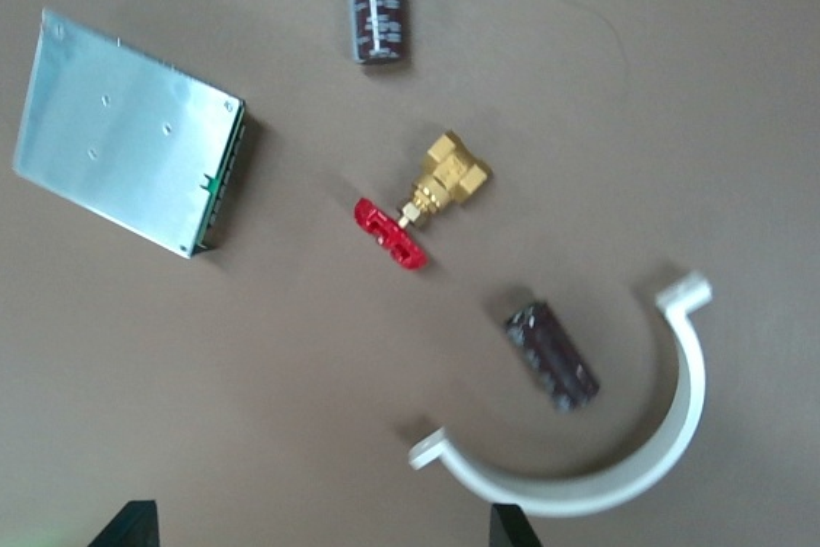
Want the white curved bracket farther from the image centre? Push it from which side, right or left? Left.
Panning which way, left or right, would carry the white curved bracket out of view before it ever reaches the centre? Left.
